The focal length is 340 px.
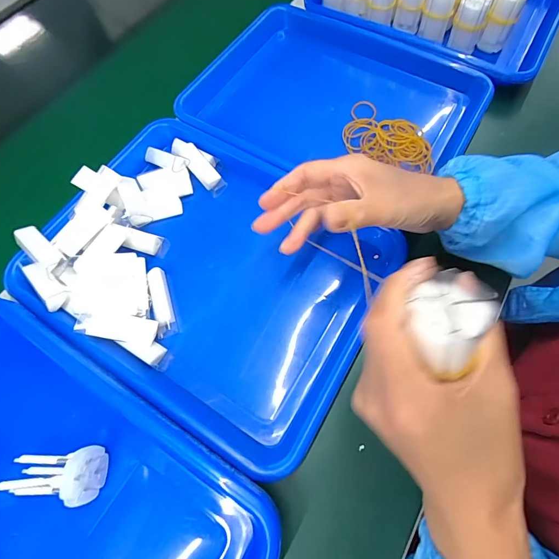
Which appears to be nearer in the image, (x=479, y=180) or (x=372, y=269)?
(x=479, y=180)

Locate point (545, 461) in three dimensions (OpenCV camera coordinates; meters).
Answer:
(0.165, 0.111, 0.213)

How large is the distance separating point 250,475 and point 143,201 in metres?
0.279

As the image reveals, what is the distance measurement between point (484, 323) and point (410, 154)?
293 mm

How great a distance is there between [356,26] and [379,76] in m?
0.070

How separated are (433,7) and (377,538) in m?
0.553

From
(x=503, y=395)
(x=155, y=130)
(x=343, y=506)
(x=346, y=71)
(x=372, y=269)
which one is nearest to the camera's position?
(x=503, y=395)

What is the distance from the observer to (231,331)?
1.133 ft

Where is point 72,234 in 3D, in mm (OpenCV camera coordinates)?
(-206, -49, 360)

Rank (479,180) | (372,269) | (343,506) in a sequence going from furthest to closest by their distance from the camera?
(372,269) > (343,506) > (479,180)

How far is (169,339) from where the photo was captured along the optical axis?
0.344 metres

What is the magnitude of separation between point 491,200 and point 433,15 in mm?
314

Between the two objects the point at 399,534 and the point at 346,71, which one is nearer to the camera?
the point at 399,534

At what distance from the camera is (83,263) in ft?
1.157

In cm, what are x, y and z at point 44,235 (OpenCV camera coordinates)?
(-23.1, -4.7, 35.9)

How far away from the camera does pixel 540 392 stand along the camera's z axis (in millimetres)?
240

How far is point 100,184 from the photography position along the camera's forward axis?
36.7 cm

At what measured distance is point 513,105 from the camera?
0.405m

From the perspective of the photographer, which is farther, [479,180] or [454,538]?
[479,180]

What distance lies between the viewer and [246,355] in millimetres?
335

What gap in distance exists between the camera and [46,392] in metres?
0.321

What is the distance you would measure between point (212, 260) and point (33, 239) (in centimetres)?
17.0

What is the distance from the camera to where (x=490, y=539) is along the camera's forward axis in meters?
0.175
